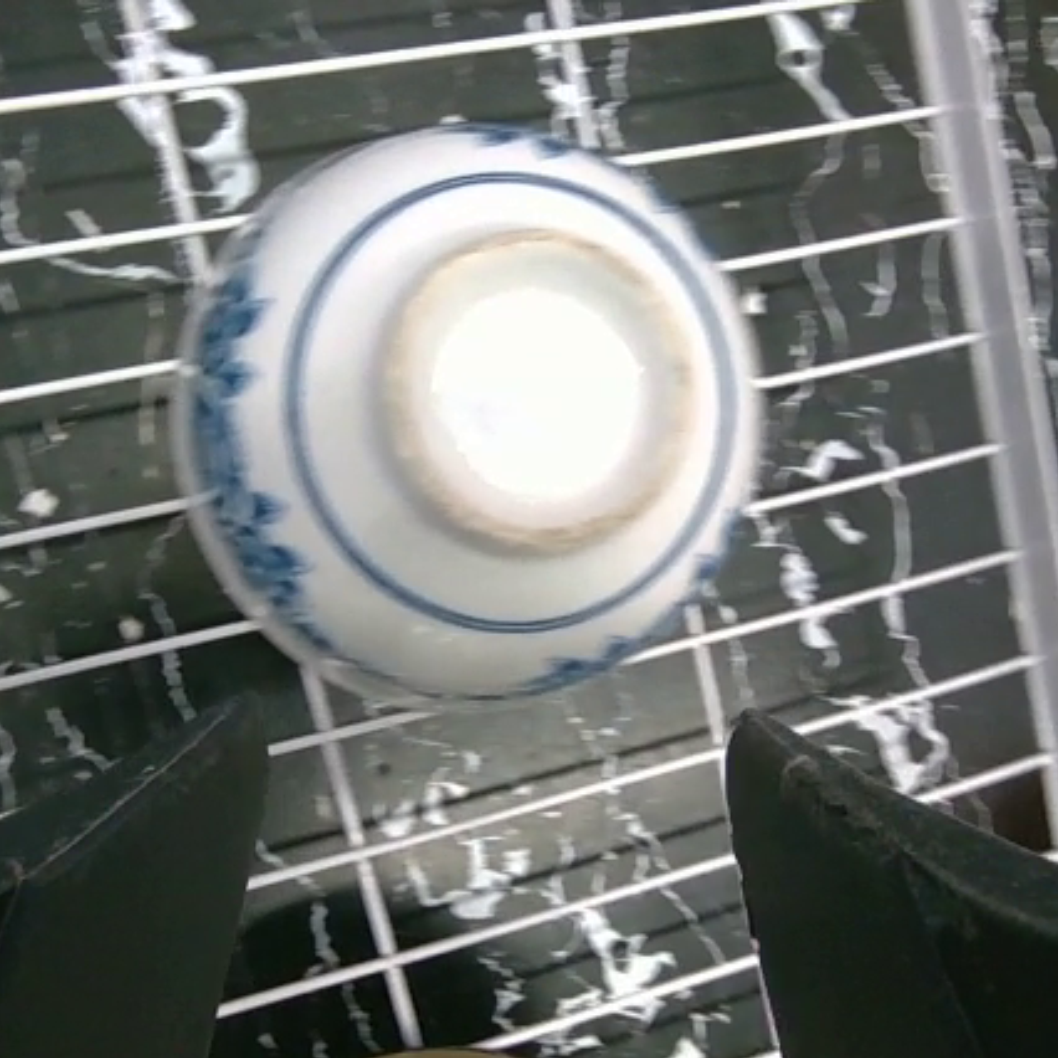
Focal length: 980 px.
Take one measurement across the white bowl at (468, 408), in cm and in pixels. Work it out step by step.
True span: about 9.8 cm
Edges: (398, 136), (537, 693)
Span in pixels = sqrt((537 - 398)^2 + (693 - 136)^2) = 574 px
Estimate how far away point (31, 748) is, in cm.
23.2
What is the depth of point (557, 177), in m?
0.161
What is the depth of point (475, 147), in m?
0.161
